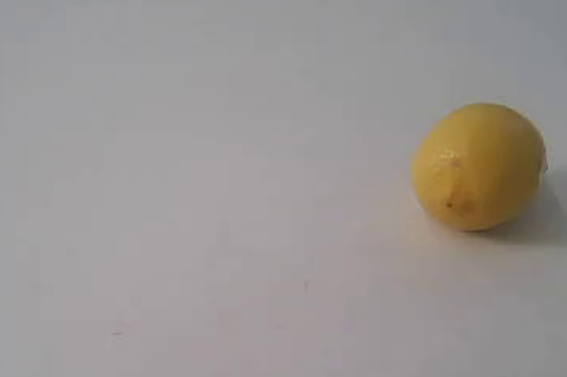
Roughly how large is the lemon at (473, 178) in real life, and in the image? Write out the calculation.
Real span ≈ 5.8 cm
Edge pixels: (449, 227), (509, 108)
Apparent span = √((509 - 449)² + (227 - 108)²) = 133 px
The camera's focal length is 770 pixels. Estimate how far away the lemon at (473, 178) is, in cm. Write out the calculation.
Distance from the camera = focal length · real span / apparent span = 770 · 5.8 / 133 = 33.6 cm
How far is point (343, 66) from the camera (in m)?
0.508
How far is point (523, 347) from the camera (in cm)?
31.1
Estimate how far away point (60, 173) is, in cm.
42.2
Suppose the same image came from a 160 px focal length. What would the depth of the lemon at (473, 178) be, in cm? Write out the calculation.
Distance from the camera = focal length · real span / apparent span = 160 · 5.8 / 133 = 7.0 cm
